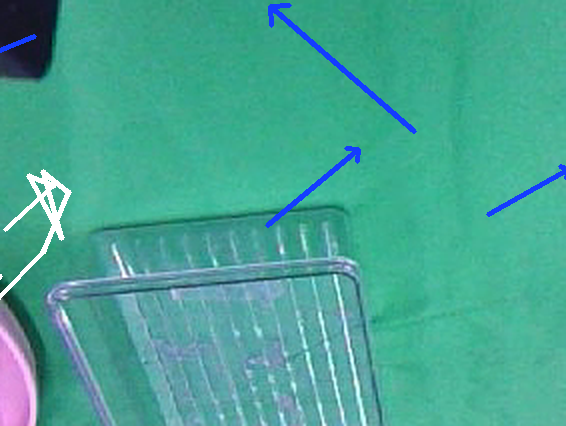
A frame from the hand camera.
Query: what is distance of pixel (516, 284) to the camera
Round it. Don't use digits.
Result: forty-seven centimetres
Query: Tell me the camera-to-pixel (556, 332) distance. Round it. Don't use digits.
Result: forty-nine centimetres
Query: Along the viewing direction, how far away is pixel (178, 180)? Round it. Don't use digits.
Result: forty-five centimetres
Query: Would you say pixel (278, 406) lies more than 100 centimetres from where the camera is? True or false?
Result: false
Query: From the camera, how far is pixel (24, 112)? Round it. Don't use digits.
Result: forty-three centimetres
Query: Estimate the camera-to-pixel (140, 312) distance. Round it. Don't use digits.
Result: forty-nine centimetres
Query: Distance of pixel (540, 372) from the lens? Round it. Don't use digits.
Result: fifty-one centimetres
